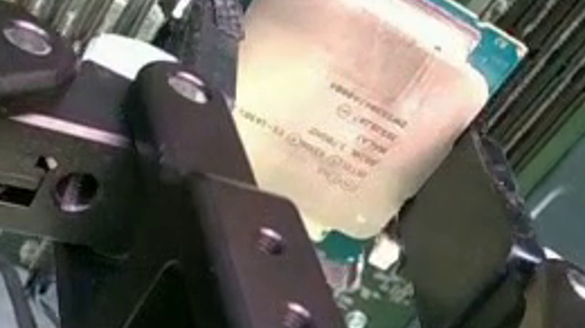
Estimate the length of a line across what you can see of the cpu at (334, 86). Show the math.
Actual size ≈ 4.2 cm
Opposite edges: (245, 31), (444, 154)
Size in the image = √((444 - 245)² + (154 - 31)²) = 234 px
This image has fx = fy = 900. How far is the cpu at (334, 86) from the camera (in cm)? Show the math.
Depth = focal length × actual size / size in the image = 900 × 4.2 / 234 = 16.2 cm
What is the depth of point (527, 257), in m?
0.129
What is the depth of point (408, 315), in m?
0.322
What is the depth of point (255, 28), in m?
0.145
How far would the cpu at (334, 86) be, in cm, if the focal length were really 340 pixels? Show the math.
Depth = focal length × actual size / size in the image = 340 × 4.2 / 234 = 6.1 cm
